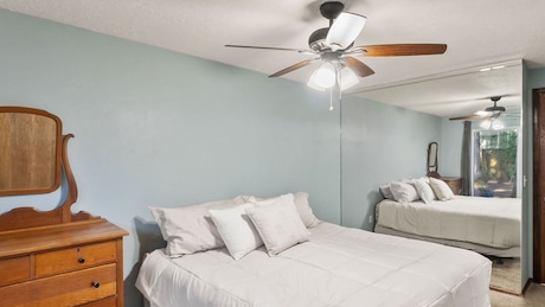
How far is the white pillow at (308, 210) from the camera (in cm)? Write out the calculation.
Edges: (298, 192), (313, 227)
Actual size ≈ 39.3 cm
Apparent size = sqrt((313 - 298)^2 + (227 - 192)^2) = 38 px
Focal length ≈ 320 px
Distance = focal length * actual size / apparent size = 320 * 39.3 / 38 = 330.9 cm
